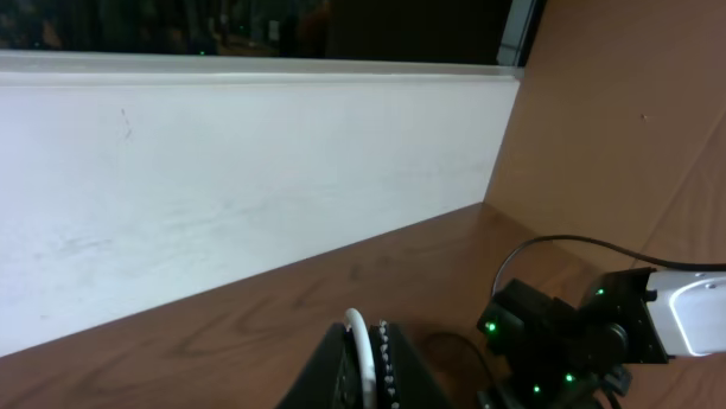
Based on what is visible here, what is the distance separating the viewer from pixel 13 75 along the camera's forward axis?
387 millimetres

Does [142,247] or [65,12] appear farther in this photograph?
[65,12]

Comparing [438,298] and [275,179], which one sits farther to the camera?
[438,298]

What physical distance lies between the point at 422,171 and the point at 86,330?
695mm

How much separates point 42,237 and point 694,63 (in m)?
1.093

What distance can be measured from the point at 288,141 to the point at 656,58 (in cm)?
74.3

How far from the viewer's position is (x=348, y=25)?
115.8 cm

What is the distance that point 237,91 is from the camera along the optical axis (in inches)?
21.28

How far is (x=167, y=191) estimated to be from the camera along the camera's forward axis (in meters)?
0.543

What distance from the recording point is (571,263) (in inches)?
36.70

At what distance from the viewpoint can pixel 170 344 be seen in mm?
562

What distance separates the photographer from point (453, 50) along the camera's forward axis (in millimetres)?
982

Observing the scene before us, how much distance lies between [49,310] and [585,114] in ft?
3.495

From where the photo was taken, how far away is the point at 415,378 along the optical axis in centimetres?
6.6

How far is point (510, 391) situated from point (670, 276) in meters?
0.220

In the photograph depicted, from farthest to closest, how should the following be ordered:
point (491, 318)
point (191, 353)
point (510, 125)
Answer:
point (510, 125)
point (191, 353)
point (491, 318)

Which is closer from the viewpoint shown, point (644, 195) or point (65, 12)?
point (644, 195)

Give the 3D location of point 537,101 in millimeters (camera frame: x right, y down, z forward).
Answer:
(440, -259, 963)

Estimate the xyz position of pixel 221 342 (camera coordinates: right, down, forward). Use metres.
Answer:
(-0.214, 0.208, 0.580)

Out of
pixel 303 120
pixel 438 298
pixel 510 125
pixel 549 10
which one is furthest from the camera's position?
pixel 510 125

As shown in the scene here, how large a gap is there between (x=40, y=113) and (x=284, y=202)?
353mm

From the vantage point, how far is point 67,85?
16.49 inches

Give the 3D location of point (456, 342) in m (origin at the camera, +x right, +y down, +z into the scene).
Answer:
(0.159, 0.235, 0.654)
